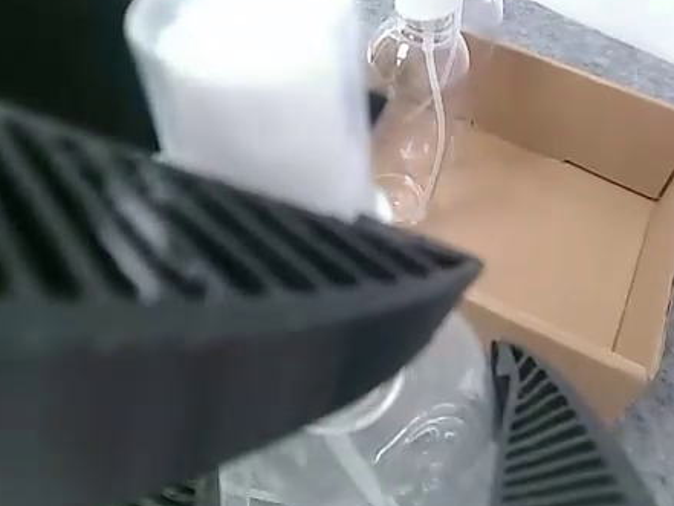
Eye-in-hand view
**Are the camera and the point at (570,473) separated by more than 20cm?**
No.

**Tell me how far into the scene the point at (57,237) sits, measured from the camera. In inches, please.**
1.9in.

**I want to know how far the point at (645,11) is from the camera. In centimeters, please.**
48.4cm.

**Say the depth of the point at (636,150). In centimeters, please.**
37.9cm.

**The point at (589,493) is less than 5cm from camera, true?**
No.

